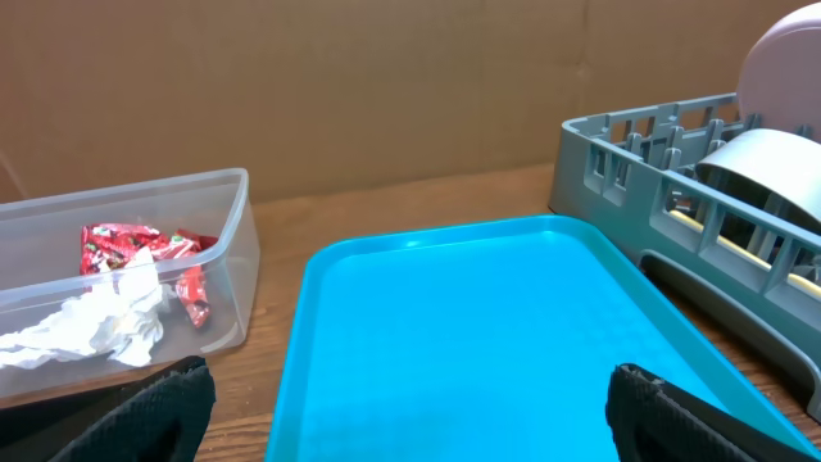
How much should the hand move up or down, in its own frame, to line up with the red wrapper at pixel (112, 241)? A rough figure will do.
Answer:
Down 5 in.
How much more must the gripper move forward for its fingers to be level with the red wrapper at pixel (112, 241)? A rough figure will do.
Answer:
12 in.
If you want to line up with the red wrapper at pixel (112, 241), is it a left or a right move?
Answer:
Left.
